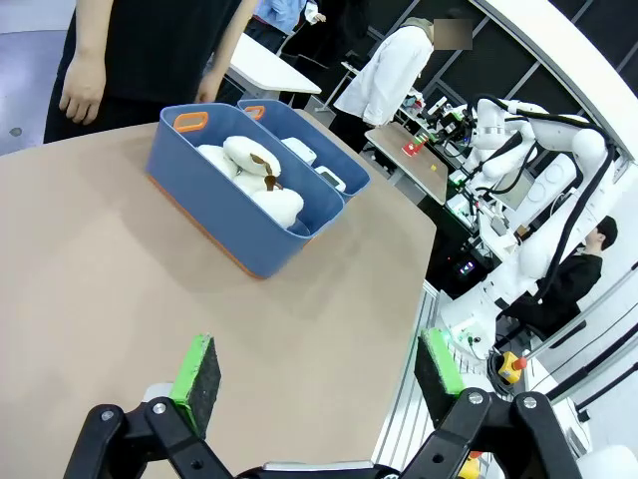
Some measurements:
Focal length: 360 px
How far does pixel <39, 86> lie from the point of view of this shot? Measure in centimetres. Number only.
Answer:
151.8
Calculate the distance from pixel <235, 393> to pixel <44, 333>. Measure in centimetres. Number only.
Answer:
20.0
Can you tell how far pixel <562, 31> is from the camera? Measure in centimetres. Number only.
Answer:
270.8
